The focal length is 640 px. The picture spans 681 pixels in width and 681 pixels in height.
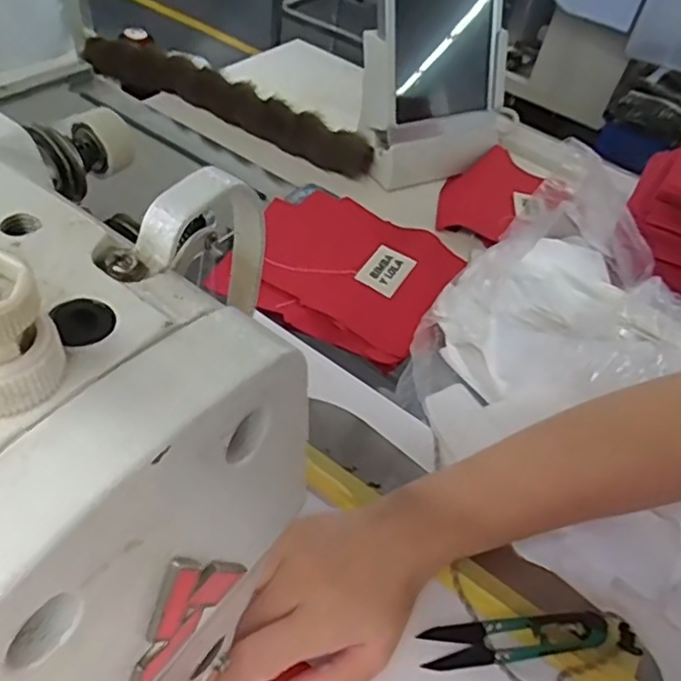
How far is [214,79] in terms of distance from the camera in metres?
0.689

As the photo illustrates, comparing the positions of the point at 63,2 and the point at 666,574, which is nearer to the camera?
the point at 666,574

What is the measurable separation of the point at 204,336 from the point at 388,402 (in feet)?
1.086

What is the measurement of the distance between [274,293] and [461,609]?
0.264 metres

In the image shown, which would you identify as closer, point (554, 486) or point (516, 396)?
point (554, 486)

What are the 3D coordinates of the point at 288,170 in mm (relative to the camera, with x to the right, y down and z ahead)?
(-55, -180, 674)

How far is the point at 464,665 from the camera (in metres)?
0.339

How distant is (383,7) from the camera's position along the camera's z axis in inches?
22.86

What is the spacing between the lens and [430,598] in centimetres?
36.3

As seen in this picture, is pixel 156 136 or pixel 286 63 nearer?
pixel 156 136

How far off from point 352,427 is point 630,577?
0.633 feet

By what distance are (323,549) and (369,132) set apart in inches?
17.55

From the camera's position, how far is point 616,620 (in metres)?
0.364

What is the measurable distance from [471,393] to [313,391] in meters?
0.113

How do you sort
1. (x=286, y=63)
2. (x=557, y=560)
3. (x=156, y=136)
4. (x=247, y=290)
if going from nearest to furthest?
(x=247, y=290) < (x=557, y=560) < (x=156, y=136) < (x=286, y=63)

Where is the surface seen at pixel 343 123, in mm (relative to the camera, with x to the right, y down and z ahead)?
(3, -252, 736)

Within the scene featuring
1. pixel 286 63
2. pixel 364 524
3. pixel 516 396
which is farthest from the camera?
pixel 286 63

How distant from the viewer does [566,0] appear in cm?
220.3

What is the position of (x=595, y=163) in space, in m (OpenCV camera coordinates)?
(0.304, -0.210, 0.759)

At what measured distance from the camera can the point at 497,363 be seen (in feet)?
1.529

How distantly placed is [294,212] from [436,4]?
264 mm

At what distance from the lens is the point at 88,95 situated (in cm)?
67.2

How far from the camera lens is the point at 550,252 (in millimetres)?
510
